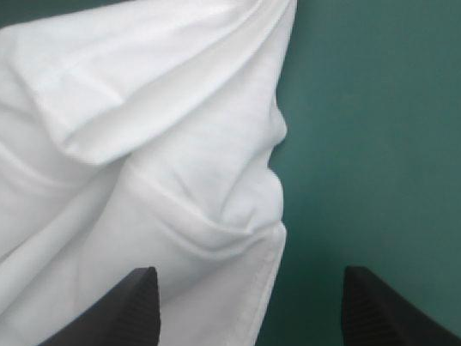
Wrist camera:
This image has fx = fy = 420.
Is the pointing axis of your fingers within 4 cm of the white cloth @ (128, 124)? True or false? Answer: False
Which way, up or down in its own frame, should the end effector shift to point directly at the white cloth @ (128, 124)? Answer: Up
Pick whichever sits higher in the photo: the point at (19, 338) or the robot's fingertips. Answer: The robot's fingertips
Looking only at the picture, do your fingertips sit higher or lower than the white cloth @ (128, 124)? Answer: Lower
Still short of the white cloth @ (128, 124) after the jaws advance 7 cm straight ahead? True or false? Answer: False
